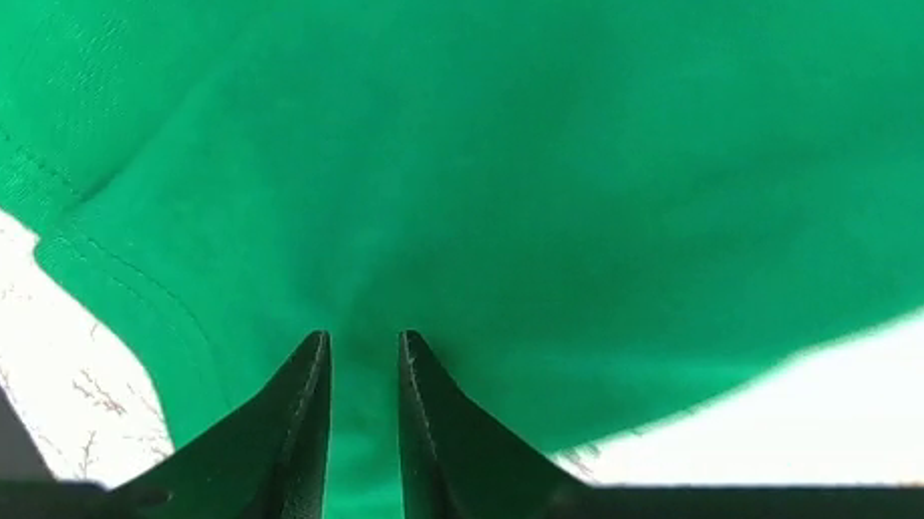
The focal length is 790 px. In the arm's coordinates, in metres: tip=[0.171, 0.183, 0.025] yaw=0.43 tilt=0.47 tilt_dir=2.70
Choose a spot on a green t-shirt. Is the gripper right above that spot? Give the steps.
Green t-shirt: at (580, 67)
Where the gripper would land: (378, 318)
Offset right in the picture ≈ 0.032 m
Offset up in the picture ≈ 0.053 m
Picture right, in the arm's axes = (cos(yaw), sin(yaw)) = (cos(0.43), sin(0.43)) = (0.909, 0.417)
Picture up, in the arm's axes = (-sin(yaw), cos(yaw)) = (-0.417, 0.909)
Move = offset right * picture right + offset up * picture up = 0.032 * (0.909, 0.417) + 0.053 * (-0.417, 0.909) = (0.007, 0.062) m
New position = tip + move = (0.171, 0.183) + (0.007, 0.062) = (0.178, 0.245) m
Distance to move = sqrt(0.007^2 + 0.062^2) = 0.062 m
Lined up (within 0.02 m)? 0.062 >= 0.02, so no
